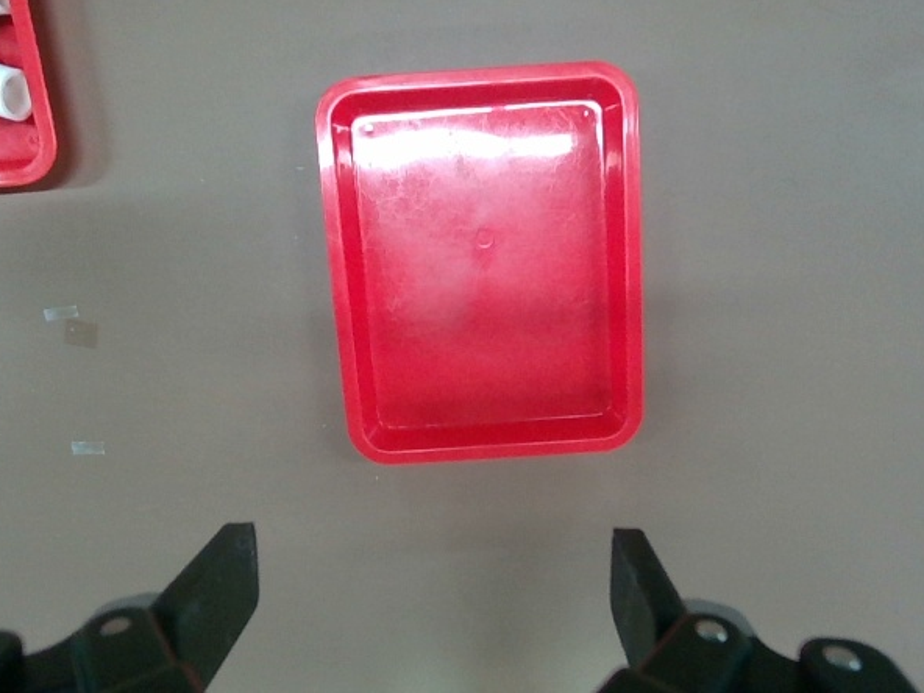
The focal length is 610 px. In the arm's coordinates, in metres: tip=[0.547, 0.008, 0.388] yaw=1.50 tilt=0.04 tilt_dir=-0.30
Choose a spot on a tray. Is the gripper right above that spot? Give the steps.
Tray: pixel (481, 186)
Going straight down, the gripper lands at: (467, 321)
Gap right in the image ≈ 0.015 m
Gap up in the image ≈ 0.119 m
Image right, in the arm's axes = (cos(yaw), sin(yaw)) = (cos(1.50), sin(1.50)) = (0.071, 0.997)
Image up, in the arm's axes = (-sin(yaw), cos(yaw)) = (-0.997, 0.071)
Move = gap right × image right + gap up × image up = 0.015 × (0.071, 0.997) + 0.119 × (-0.997, 0.071) = (-0.118, 0.023) m
New position = tip + move = (0.547, 0.008) + (-0.118, 0.023) = (0.429, 0.031) m
Length of the move = √((-0.118)² + 0.023²) = 0.120 m
Lined up (within 0.02 m)? 0.120 ≥ 0.02, so no
